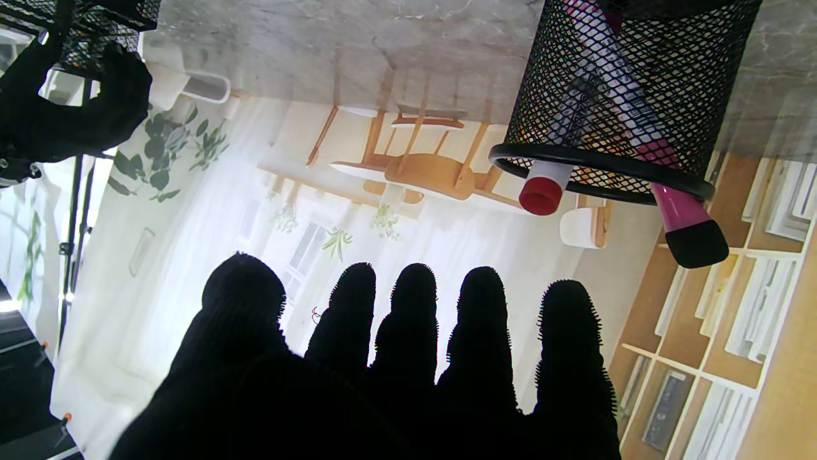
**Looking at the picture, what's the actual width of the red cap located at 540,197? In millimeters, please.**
14 millimeters

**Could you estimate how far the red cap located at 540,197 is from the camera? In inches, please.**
5.0 inches

